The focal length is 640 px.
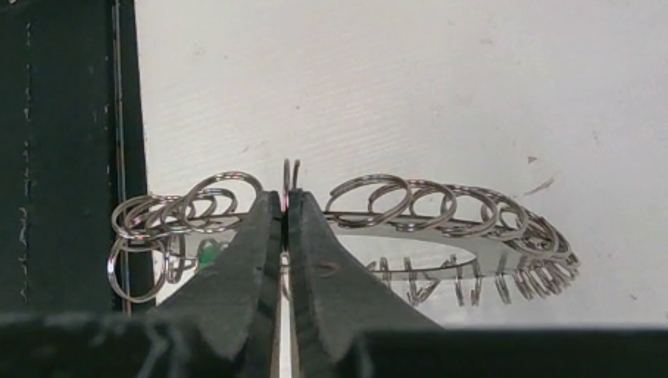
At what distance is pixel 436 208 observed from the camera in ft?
1.209

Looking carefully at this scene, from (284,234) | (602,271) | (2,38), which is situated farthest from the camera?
(2,38)

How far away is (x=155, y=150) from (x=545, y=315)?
255 mm

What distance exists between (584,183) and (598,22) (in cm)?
9.9

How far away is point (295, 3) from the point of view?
0.422 metres

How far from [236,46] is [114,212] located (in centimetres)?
13.7

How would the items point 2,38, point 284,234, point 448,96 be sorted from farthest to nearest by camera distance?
point 2,38
point 448,96
point 284,234

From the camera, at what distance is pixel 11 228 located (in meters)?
0.421

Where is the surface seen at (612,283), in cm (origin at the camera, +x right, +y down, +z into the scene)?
(14.3, 4.8, 34.2)

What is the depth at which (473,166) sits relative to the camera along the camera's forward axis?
37.1cm

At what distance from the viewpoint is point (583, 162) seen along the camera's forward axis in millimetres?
360

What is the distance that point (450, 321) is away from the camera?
1.152 ft

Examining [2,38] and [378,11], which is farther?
[2,38]

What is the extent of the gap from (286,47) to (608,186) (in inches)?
8.30

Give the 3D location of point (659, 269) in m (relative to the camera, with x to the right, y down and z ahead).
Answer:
(0.166, 0.040, 0.339)

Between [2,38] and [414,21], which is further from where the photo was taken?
[2,38]

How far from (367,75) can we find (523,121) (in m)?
0.097

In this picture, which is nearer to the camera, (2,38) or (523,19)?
(523,19)

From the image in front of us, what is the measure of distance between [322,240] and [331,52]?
1.026 feet

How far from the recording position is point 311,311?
0.271ft

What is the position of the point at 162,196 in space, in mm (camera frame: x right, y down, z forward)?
(-106, 4, 387)

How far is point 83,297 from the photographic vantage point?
1.307 feet

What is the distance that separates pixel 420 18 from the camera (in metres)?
0.401
